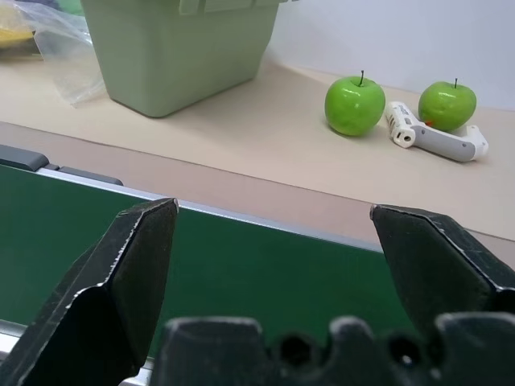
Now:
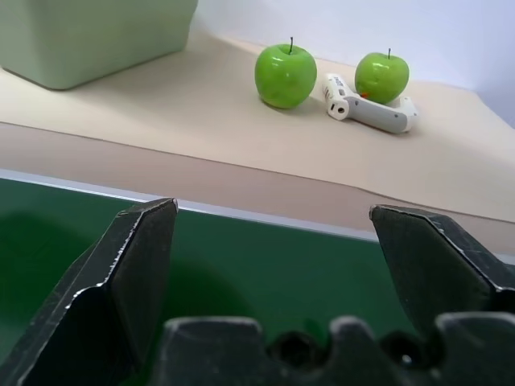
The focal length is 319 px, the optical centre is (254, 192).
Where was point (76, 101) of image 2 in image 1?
[171, 127]
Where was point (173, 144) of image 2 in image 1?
[255, 167]
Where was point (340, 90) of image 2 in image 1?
[406, 119]
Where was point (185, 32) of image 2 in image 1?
[258, 63]
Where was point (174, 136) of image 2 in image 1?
[255, 160]
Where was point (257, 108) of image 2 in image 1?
[324, 134]
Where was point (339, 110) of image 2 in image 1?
[406, 138]
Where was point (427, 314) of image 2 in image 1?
on the gripper
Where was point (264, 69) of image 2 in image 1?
[335, 100]
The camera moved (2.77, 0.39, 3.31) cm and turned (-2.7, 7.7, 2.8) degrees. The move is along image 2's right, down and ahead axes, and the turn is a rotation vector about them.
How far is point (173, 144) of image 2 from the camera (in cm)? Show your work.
In image 1: (255, 167)
Lens distortion: small
With the camera's turn undone = (255, 167) rotated by (2.7, -7.7, -2.8) degrees = (210, 153)
Parallax in x = 210 − 173 = 37 px
Pixels from centre = 210 − 254 = -44 px
Depth = (focal length × move right − pixels from centre × move ahead) ÷ parallax = (319 × 2.77 − (-44) × 3.31) ÷ 37 = (883.63 − (-145.64)) ÷ 37 = 1029.27 ÷ 37 = 27.8 cm
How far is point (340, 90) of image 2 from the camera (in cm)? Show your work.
In image 1: (406, 119)
Lens distortion: small
With the camera's turn undone = (406, 119) rotated by (2.7, -7.7, -2.8) degrees = (354, 101)
Parallax in x = 354 − 340 = 14 px
Pixels from centre = 354 − 254 = 100 px
Depth = (focal length × move right − pixels from centre × move ahead) ÷ parallax = (319 × 2.77 − 100 × 3.31) ÷ 14 = (883.63 − 331) ÷ 14 = 552.63 ÷ 14 = 39.5 cm
